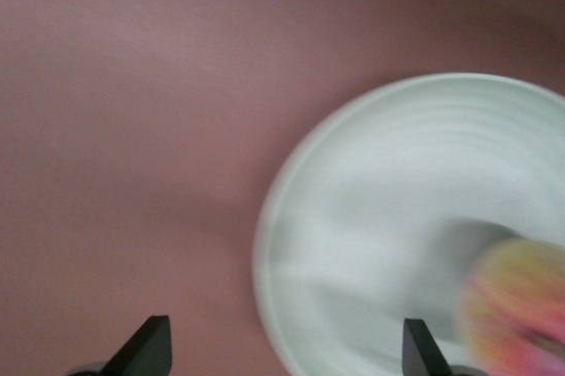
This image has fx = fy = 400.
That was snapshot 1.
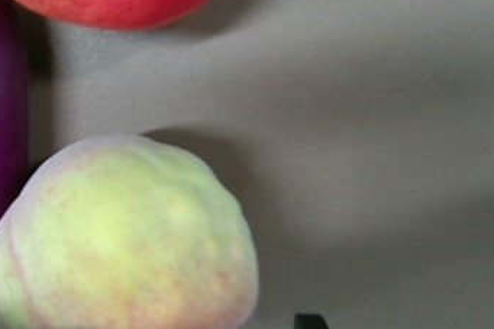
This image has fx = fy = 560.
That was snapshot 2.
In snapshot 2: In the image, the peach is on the left.
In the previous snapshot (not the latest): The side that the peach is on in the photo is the right.
